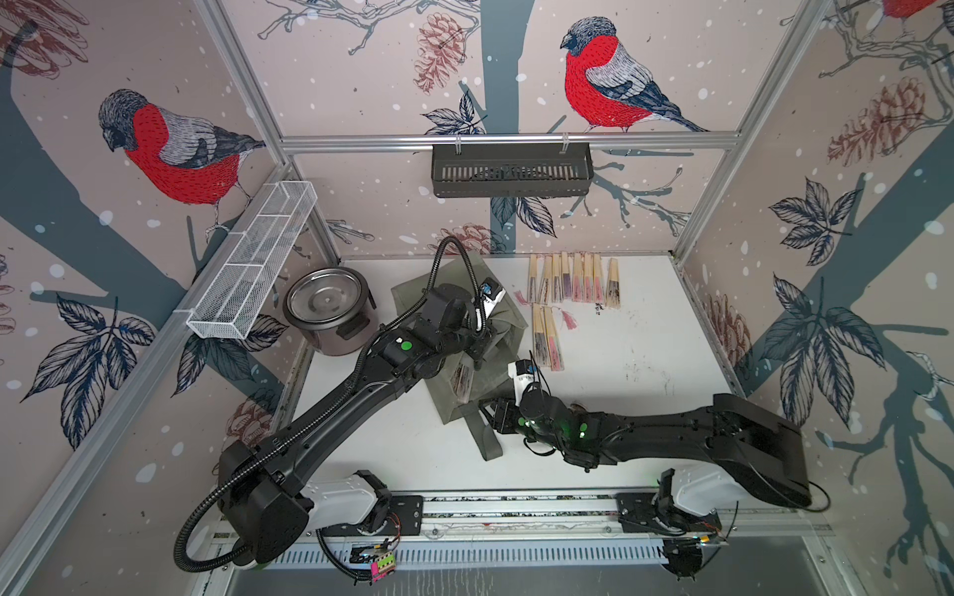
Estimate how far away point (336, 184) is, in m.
1.067
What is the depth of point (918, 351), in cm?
55.2
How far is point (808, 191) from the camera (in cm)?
73.3
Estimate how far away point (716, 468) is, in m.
0.448
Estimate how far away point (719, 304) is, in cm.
105.6
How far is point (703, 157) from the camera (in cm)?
98.9
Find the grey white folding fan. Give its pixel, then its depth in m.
(613, 283), 1.148 m
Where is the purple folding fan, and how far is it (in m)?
(565, 268), 1.188 m
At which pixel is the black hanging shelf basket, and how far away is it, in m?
(457, 170), 0.956 m
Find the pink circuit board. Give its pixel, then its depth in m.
(388, 559), 0.679 m
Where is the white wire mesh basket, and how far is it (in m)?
(228, 305), 0.715 m
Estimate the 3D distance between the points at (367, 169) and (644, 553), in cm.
112.9
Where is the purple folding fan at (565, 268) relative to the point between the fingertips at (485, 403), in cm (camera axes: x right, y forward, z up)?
26.2, 38.8, 31.6
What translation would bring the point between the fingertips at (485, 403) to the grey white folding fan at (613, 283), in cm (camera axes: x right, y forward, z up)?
40.6, 34.8, 26.8
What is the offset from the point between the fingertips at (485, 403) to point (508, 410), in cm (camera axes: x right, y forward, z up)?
4.6, -9.8, 1.7
